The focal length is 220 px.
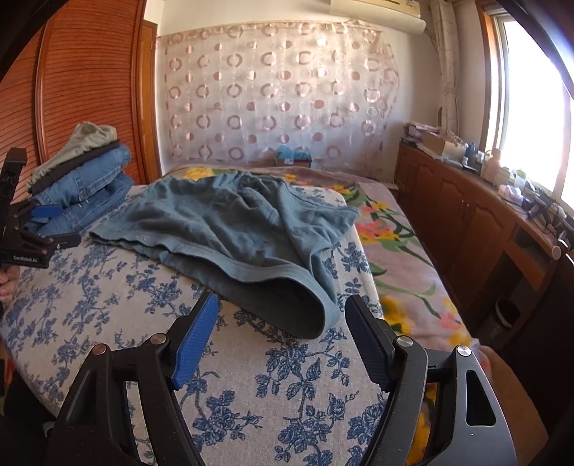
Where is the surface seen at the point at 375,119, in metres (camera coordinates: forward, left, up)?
(1.678, -0.861, 1.078)

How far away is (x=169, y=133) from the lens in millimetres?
1883

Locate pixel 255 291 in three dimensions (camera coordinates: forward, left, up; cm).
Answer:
(20.5, 2.4, -5.2)

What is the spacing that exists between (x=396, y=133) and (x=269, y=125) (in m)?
1.211

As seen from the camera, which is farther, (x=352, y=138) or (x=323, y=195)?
(x=352, y=138)

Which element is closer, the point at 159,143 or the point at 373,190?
the point at 373,190

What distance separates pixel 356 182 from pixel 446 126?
1123 millimetres

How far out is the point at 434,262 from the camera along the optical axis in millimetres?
1208

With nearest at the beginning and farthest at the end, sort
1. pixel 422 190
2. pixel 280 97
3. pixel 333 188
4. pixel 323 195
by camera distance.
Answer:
pixel 323 195, pixel 333 188, pixel 422 190, pixel 280 97

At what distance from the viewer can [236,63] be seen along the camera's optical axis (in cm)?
151.8

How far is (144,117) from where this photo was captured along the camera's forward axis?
1.594 metres

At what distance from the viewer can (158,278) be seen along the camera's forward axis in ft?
0.705

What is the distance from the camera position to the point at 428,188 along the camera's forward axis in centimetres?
134.4

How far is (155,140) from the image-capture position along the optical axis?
1.880 meters

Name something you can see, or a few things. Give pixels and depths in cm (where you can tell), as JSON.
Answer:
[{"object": "wooden cabinet", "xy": [466, 215], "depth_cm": 92.9}, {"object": "wooden wardrobe", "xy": [71, 90]}, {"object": "flowered blanket", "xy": [394, 251], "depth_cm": 71.3}, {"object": "pants", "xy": [233, 229], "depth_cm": 28.3}]

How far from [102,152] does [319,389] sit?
1.633 ft

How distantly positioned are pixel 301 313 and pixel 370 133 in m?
2.040

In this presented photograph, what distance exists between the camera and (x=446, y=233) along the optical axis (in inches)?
43.97
